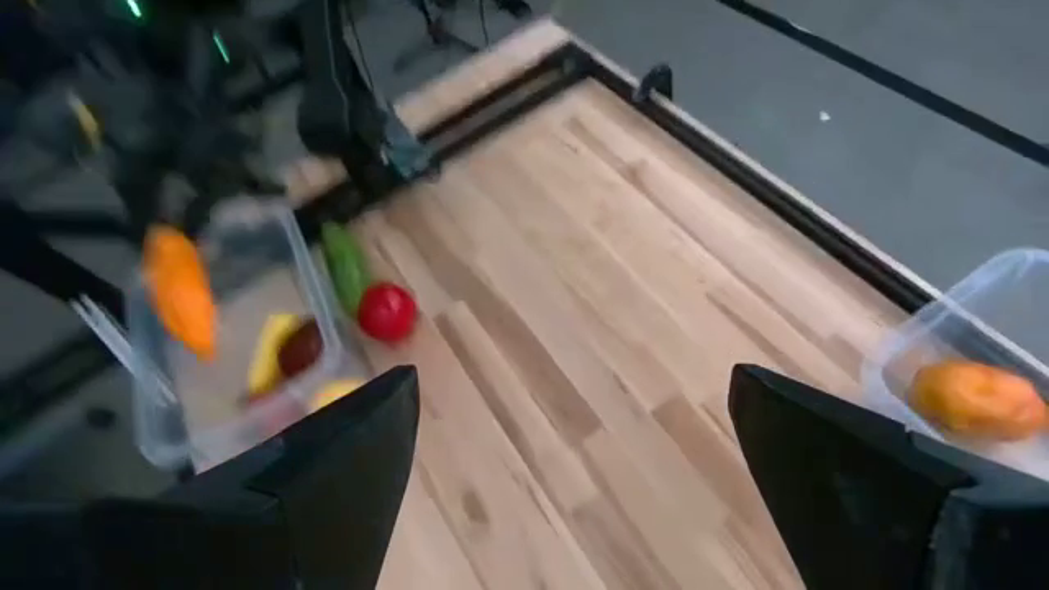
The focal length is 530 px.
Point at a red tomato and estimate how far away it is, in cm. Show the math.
Location: (384, 310)
Edges: (359, 304), (414, 320)
Size in the image = √((414 - 359)² + (320 - 304)²) = 57 px
Actual size ≈ 6.5 cm
Depth = focal length · actual size / size in the image = 530 · 6.5 / 57 = 60.4 cm
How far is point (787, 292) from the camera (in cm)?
58.0
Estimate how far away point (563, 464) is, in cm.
53.0
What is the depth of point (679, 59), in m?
2.159
